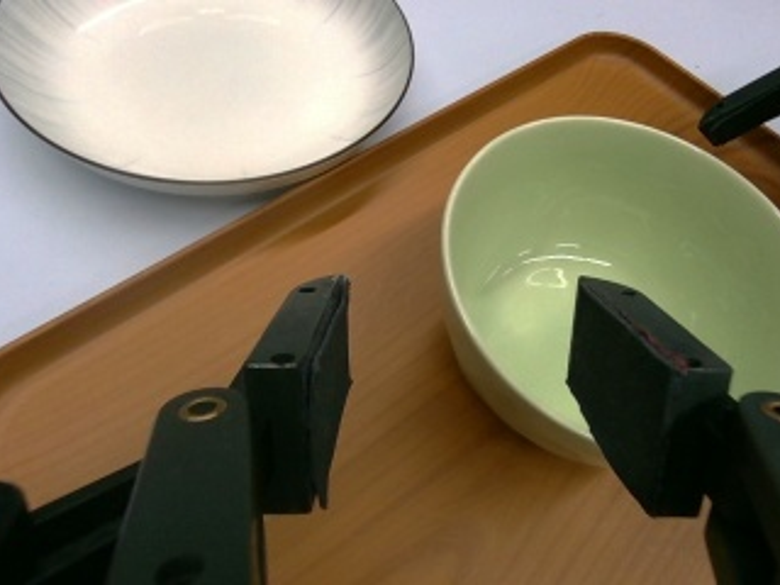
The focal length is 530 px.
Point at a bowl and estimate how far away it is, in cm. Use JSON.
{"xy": [203, 96], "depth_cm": 25.1}
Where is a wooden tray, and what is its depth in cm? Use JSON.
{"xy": [461, 508], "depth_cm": 18.0}
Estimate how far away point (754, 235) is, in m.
0.185
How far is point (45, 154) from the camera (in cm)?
22.7
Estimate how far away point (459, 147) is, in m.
0.263
